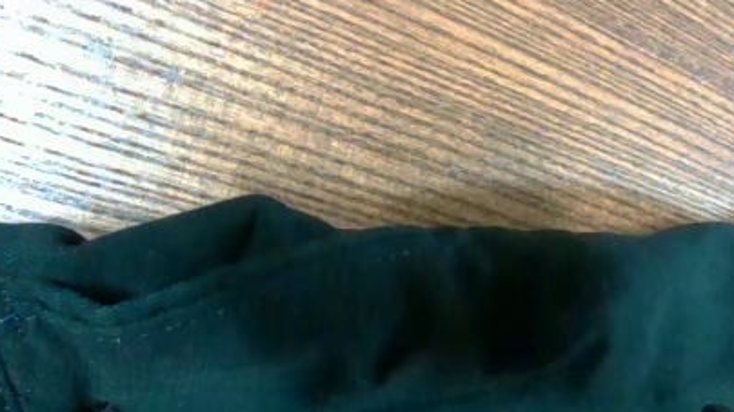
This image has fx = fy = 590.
Please estimate how far pixel (224, 60) lies from pixel (413, 100). (in centimetres) Roughly is fine.
4 centimetres

distance camera pixel (496, 291)
(in centimetres) Roughly is fine.
13 centimetres

Need depth of pixel (277, 186) from the camera. (in centimetres) Roughly is fine.
12 centimetres

Quick one: depth of pixel (567, 294) in centimetres? Roughly is fine.
13 centimetres

